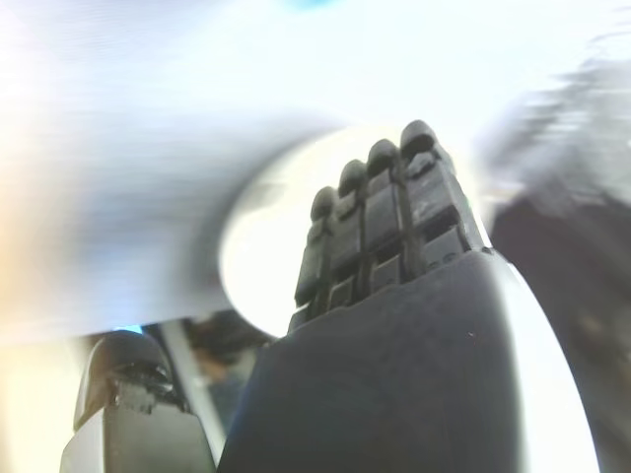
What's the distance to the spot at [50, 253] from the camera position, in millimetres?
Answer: 158 millimetres
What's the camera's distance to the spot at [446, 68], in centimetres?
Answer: 20.4 centimetres
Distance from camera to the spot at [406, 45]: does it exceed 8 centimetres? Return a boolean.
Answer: true
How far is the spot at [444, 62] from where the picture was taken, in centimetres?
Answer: 19.7 centimetres
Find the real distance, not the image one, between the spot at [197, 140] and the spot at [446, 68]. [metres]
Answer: 0.157 metres
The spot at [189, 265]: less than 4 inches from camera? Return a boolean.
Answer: false
